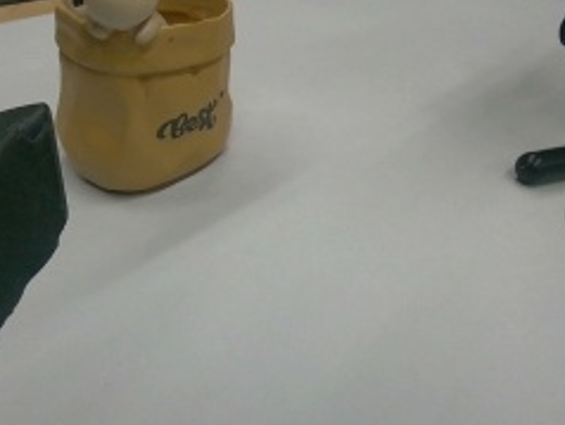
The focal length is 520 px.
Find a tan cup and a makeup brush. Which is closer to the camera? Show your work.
Tan cup: pixel (145, 98), depth ≈ 20.9 cm
Makeup brush: pixel (547, 165), depth ≈ 25.6 cm
Compare the depths: 20.9 < 25.6
Answer: tan cup
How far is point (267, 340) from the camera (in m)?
0.170
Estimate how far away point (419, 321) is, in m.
0.181
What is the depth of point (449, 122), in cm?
31.1
